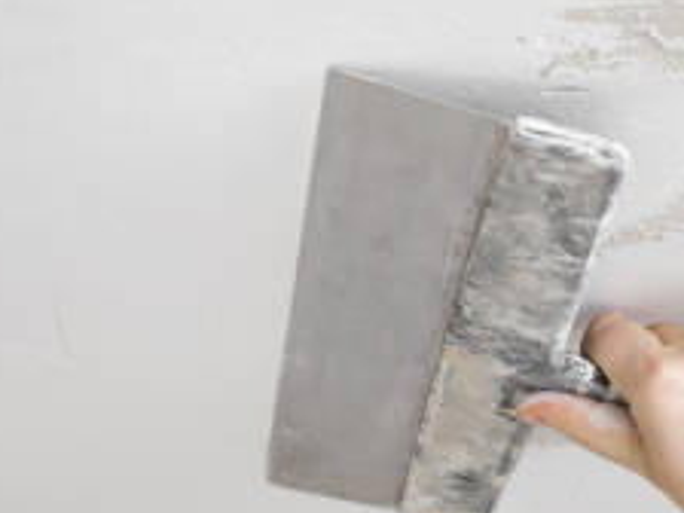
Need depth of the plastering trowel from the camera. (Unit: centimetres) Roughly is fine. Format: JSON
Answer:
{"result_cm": 85}
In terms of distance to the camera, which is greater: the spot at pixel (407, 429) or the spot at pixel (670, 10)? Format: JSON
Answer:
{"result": "spot at pixel (407, 429)"}
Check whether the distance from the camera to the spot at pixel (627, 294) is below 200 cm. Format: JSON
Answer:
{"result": true}
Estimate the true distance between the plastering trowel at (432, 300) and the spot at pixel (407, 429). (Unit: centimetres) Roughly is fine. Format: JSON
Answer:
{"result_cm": 11}
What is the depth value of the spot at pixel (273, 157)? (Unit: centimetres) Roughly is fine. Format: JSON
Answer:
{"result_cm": 85}
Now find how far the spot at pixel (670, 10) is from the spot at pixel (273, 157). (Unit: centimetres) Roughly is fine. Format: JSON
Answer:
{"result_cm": 19}
